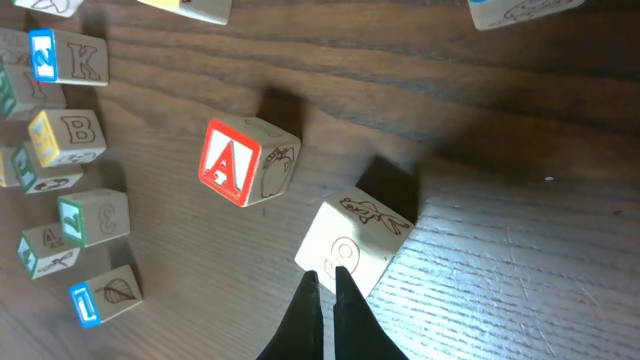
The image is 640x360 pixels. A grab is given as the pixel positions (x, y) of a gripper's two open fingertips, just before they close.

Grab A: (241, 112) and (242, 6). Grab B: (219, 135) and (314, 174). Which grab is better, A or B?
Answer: B

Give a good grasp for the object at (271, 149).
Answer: [[239, 219], [288, 82]]

